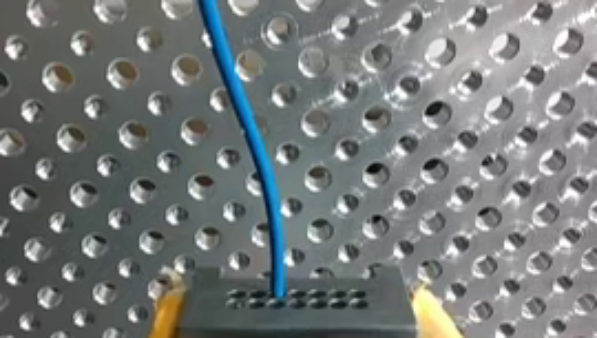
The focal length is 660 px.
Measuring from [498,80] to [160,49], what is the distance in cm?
10.9

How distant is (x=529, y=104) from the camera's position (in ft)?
0.736

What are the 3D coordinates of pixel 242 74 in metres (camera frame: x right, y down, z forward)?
(-0.018, -0.030, 0.215)

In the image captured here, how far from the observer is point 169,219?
0.233 metres

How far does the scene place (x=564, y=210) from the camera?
0.790ft

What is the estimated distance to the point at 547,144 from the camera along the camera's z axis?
0.230 m

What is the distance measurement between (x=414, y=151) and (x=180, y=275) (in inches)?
3.74

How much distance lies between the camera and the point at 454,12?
0.693ft

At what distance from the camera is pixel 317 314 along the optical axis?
118 mm

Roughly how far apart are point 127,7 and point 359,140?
8.4 centimetres

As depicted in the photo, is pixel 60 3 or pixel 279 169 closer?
pixel 60 3

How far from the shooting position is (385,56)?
0.215 metres

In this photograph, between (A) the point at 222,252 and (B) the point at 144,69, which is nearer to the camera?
(B) the point at 144,69

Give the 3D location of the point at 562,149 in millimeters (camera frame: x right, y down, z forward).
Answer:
(90, -7, 231)

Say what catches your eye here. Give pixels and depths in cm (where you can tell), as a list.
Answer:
- thin blue cable [239, 104]
- grey connector block [297, 312]: 11.8 cm

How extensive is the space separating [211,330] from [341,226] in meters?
0.128

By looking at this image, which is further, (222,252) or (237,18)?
(222,252)

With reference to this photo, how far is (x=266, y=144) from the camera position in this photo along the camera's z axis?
0.733 feet
